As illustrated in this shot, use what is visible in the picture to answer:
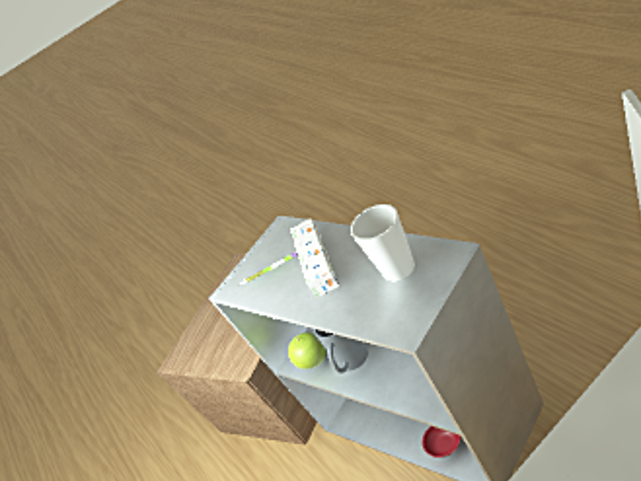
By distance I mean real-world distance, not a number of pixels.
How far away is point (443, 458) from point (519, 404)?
0.729 feet

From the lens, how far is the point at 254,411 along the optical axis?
1525 millimetres

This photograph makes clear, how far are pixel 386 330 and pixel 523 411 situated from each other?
1.460 ft

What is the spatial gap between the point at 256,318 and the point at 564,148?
1114 millimetres

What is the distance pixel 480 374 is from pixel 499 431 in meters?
0.17

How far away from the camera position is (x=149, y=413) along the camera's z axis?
6.243 feet

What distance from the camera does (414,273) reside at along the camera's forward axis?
1079 mm

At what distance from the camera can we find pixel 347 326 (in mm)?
1061

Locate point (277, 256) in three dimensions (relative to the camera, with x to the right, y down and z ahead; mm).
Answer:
(-78, 31, 1287)

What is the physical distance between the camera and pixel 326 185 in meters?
2.35

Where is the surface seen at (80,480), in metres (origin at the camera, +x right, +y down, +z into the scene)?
(-0.626, 0.639, 1.836)

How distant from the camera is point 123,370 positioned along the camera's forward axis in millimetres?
2097

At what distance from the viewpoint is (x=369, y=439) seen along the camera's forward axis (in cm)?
148.2

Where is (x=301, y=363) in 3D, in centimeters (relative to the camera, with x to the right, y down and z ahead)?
(-3.7, 24.9, 133.9)

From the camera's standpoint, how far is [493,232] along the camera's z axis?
70.61 inches

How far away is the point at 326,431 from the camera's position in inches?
61.56

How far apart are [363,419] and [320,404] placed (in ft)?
0.35
